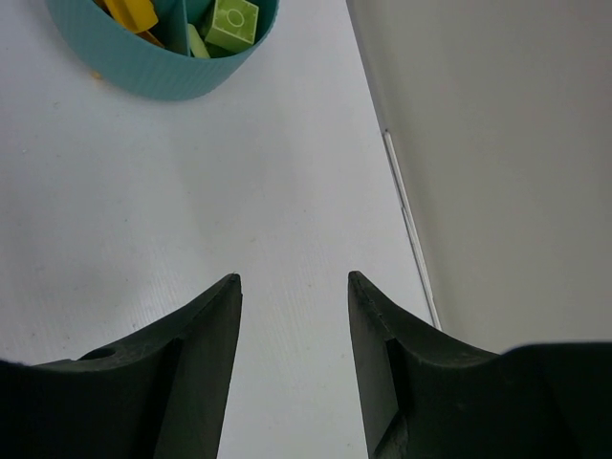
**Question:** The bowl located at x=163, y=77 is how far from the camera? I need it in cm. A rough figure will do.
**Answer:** approximately 25 cm

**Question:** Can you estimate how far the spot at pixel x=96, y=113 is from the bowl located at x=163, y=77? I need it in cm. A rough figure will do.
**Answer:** approximately 7 cm

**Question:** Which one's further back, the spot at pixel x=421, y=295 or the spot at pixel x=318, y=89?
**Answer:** the spot at pixel x=421, y=295

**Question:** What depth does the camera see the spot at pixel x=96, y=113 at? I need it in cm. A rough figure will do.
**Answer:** approximately 29 cm

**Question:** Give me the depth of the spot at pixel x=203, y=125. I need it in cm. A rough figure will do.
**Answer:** approximately 34 cm

